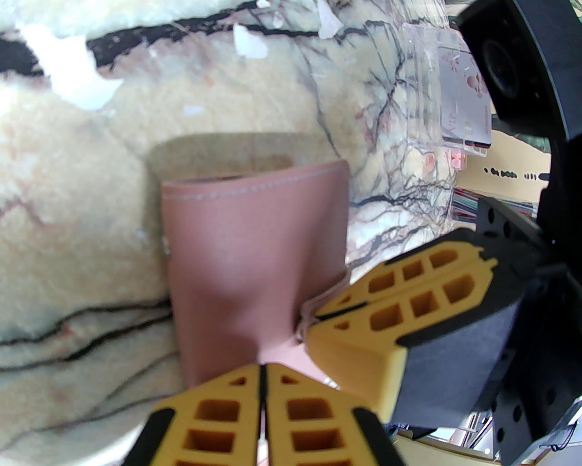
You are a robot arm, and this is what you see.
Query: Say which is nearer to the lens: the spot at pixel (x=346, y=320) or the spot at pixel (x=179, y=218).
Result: The spot at pixel (x=179, y=218)
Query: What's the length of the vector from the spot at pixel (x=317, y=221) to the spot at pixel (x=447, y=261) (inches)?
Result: 1.9 inches
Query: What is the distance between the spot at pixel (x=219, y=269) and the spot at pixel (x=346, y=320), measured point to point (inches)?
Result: 1.7 inches
